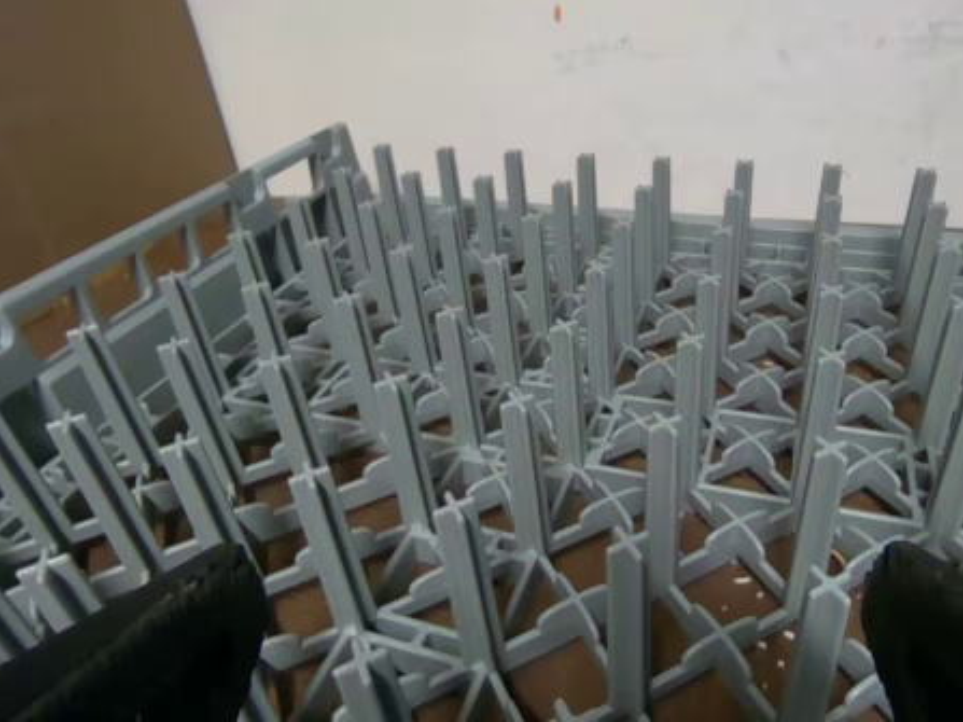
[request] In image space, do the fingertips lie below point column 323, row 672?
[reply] Nope.
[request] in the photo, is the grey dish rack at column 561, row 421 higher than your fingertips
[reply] Yep.
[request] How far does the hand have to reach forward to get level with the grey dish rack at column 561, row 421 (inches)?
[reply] For the fingertips to be even with the grey dish rack at column 561, row 421, the arm must advance 7.6 inches.
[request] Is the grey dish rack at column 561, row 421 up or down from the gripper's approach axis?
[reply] In the tool frame, pointing straight at the grey dish rack at column 561, row 421 requires the gripper to move down.
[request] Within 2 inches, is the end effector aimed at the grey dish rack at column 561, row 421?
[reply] Nope
